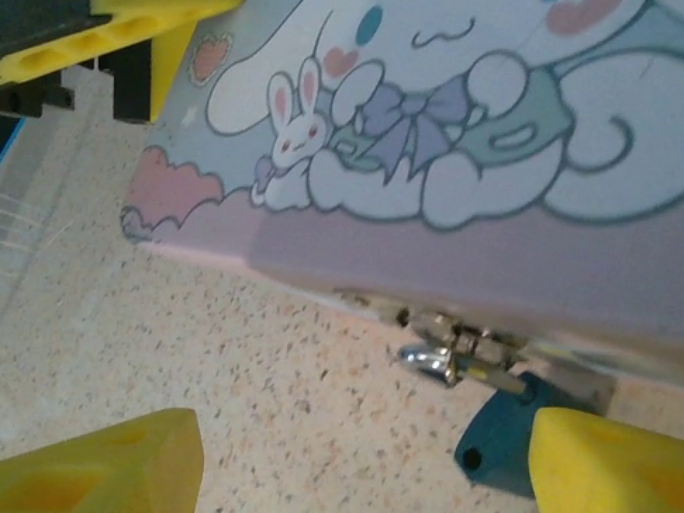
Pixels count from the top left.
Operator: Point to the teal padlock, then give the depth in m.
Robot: <503, 443>, 0.110 m
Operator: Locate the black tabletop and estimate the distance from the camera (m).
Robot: I don't see the black tabletop anywhere in the frame.
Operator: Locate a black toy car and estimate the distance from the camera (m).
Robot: I'd need a view that shows the black toy car, and this one doesn't.
